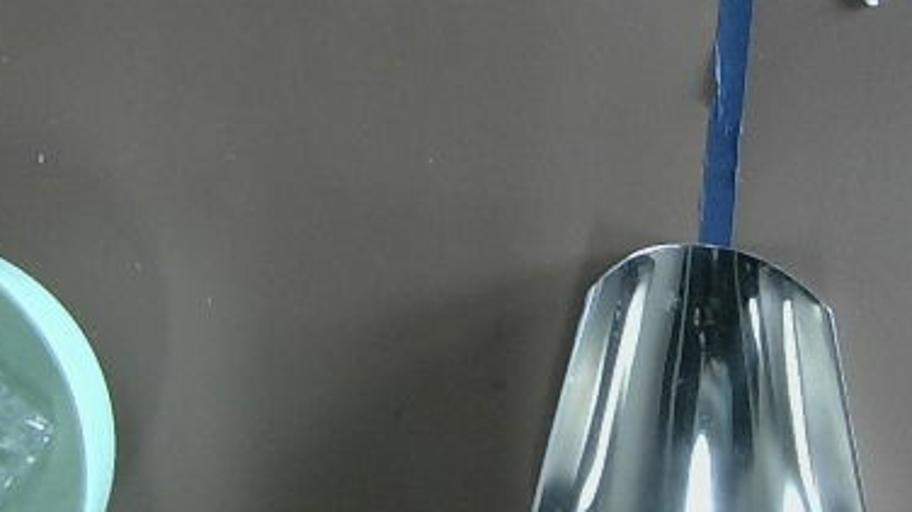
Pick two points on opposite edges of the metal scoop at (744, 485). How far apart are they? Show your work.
Physical span ≈ 9.1 cm
Edges: (539, 485), (857, 485)
Apparent span = 857 − 539 = 318 px
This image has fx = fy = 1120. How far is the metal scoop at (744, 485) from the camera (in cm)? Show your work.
Distance = focal length × physical span ÷ apparent span = 1120 × 9.1 ÷ 318 = 32.1 cm
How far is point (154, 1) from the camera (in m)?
0.357
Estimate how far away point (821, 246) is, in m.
0.339
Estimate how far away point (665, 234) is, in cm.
34.3
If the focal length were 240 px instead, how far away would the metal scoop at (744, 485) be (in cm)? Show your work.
Distance = focal length × physical span ÷ apparent span = 240 × 9.1 ÷ 318 = 6.9 cm
